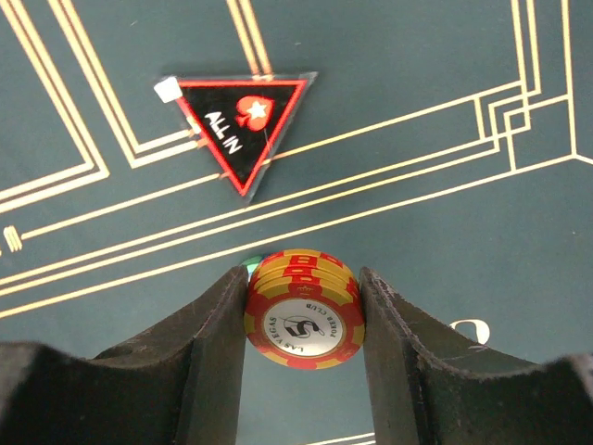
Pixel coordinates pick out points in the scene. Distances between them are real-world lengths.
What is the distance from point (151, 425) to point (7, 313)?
0.23m

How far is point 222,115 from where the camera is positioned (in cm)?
17.7

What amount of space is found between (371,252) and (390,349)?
114 millimetres

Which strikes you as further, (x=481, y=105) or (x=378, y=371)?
(x=481, y=105)

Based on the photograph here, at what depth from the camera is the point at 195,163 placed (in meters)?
0.19

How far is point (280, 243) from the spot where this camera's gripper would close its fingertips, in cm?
6.3

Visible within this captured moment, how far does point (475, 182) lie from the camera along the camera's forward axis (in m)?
0.19

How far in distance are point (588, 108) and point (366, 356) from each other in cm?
14.7

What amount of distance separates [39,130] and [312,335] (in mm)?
161

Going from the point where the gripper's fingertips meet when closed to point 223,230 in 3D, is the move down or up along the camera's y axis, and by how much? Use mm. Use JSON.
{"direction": "up", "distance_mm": 24}

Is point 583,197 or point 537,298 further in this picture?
point 537,298

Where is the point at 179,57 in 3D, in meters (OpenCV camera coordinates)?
(-0.050, -0.071, 0.175)

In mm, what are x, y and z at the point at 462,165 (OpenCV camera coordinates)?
(78, -26, 185)

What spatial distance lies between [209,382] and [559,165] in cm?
18.1

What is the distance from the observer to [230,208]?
0.660 ft

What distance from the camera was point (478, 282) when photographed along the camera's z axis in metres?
0.21

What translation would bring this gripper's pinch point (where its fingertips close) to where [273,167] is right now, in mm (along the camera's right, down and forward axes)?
(-13, -54, 44)

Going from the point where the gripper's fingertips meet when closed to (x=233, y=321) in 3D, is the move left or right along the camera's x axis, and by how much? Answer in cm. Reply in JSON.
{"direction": "left", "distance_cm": 2.0}

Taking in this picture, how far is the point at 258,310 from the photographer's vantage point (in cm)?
13.2

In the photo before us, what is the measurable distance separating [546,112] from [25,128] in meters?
0.24

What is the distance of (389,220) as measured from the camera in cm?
19.8

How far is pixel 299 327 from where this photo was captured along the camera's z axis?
133 mm

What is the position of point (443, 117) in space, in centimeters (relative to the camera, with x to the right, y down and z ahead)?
(6.5, -4.7, 17.8)

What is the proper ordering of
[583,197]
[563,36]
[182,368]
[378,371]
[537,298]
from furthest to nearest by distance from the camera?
[537,298] > [583,197] > [563,36] > [378,371] > [182,368]

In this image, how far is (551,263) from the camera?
202 millimetres

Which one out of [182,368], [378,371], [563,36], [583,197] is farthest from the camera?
[583,197]
